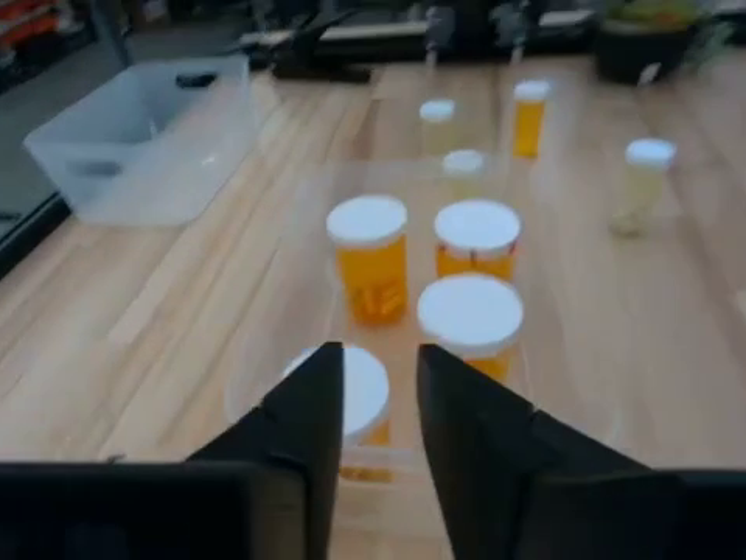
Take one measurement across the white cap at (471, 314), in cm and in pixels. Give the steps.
Actual span ≈ 4.5 cm
Edge pixels: (425, 291), (515, 336)
Apparent span = sqrt((515 - 425)^2 + (336 - 291)^2) = 101 px
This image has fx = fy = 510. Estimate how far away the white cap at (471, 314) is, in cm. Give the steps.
Distance = focal length * actual span / apparent span = 510 * 4.5 / 101 = 22.7 cm
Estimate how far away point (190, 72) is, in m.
0.56
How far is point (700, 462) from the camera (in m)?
0.23
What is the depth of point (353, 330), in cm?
31.7
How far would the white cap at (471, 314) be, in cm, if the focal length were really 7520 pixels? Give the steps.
Distance = focal length * actual span / apparent span = 7520 * 4.5 / 101 = 335.0 cm
